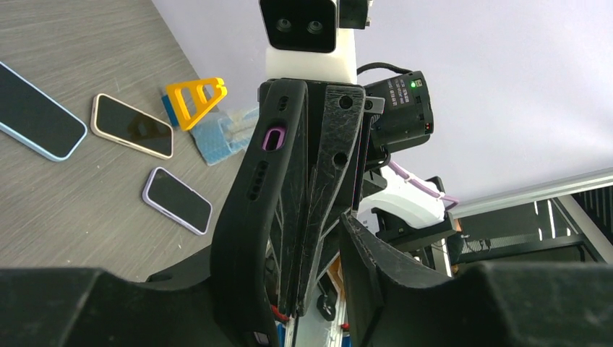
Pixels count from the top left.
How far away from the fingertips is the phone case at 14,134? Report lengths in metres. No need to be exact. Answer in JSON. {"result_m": 0.44}
